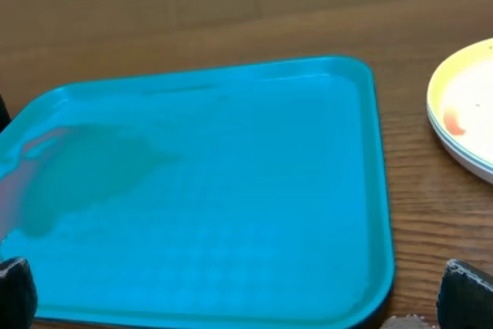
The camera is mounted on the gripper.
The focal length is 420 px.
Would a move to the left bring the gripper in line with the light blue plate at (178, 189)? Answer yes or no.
yes
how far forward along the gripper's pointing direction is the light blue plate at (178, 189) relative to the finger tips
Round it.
0.23 m
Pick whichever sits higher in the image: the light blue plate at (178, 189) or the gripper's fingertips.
the light blue plate at (178, 189)
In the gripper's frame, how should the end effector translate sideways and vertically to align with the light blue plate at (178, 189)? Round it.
0.05 m to the left, then 0.13 m down
